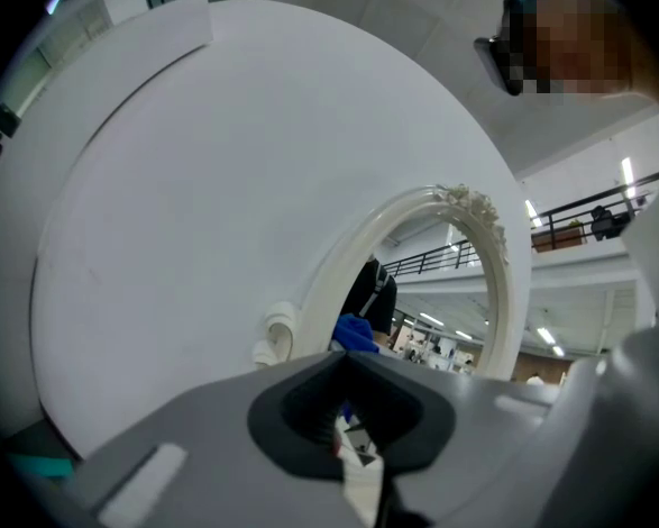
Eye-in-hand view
Can you tell how far the surface at 277,212 is from the camera?
260 mm
How far does the camera sit from the surface at 280,309?
227 mm
From the surface at 466,230, how far is the surface at 415,174?
197 mm
From this vantage point, how far off is the surface at 486,348?
323 mm
How far is the surface at 486,348 away from the surface at 277,212?
601 mm
